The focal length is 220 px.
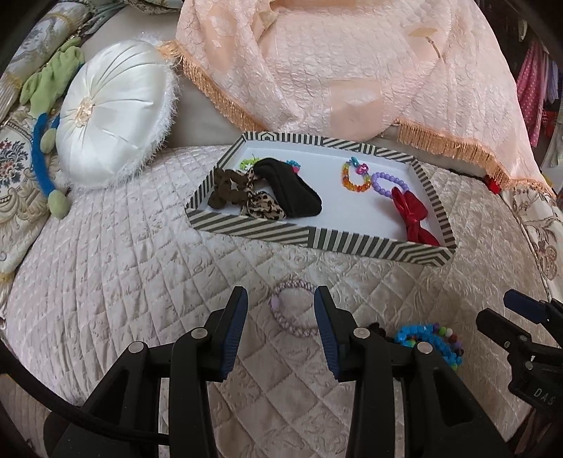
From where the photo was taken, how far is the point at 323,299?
10.3 cm

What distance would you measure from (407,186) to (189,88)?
1.614ft

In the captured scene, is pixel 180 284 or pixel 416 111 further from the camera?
pixel 416 111

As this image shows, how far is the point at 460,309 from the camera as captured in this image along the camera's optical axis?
179 millimetres

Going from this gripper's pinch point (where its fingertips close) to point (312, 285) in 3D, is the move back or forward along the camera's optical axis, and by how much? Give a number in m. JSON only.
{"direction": "forward", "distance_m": 0.081}

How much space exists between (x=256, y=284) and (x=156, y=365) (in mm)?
154

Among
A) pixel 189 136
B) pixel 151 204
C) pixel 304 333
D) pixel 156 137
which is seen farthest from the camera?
pixel 189 136

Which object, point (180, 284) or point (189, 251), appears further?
point (189, 251)

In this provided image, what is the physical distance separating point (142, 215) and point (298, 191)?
0.242m

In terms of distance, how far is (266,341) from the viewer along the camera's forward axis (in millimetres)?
175

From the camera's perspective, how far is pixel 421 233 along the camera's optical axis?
0.231 metres

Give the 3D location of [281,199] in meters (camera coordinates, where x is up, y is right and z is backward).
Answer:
(0.045, -0.001, -0.260)

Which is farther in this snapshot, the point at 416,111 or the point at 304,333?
the point at 416,111

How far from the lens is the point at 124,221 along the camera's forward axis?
28.0 cm

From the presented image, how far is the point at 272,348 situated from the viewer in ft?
0.557

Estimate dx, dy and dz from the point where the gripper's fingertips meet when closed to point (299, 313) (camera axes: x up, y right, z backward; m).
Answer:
(-0.037, 0.017, -0.062)

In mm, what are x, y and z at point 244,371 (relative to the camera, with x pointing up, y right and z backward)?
(-113, -32, -155)

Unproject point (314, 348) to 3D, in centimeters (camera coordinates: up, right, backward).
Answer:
(-9.7, 2.8, -16.9)

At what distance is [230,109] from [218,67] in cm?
10.3

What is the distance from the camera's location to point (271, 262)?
23.2 cm

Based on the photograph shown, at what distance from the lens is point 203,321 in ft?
0.607

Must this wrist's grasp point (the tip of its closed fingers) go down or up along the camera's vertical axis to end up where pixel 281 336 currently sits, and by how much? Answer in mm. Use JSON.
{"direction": "down", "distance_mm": 54}

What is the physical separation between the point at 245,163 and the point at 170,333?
0.920 ft

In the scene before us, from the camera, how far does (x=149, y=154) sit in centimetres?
34.5

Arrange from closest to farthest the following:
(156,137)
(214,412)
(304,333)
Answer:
(214,412) < (304,333) < (156,137)

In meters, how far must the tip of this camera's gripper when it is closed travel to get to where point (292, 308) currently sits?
0.074

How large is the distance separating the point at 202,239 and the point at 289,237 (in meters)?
0.109
